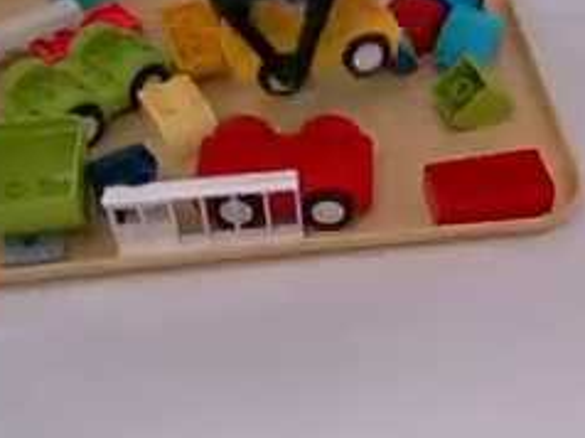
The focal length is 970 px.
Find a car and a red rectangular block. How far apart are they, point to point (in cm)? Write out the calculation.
Car: at (330, 151), depth ~ 51.7 cm
Red rectangular block: at (500, 188), depth ~ 51.3 cm
Offset in the image plane ~ 9.2 cm
Depth offset = 51.7 - 51.3 = 0.4 cm
Straight-line distance = sqrt(offset in the image plane**2 + depth offset**2) = sqrt(9.2**2 + 0.4**2) = 9.2 cm
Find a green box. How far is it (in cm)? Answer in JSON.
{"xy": [18, 175], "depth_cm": 50.4}
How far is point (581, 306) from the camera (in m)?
0.493
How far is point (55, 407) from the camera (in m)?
0.446
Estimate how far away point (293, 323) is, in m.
0.481
